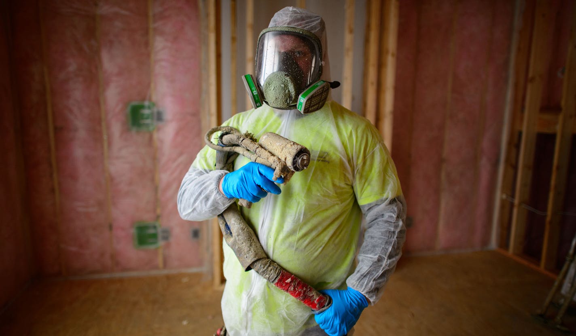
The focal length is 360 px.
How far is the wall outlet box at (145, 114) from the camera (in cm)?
287.5
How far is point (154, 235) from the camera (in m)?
3.043
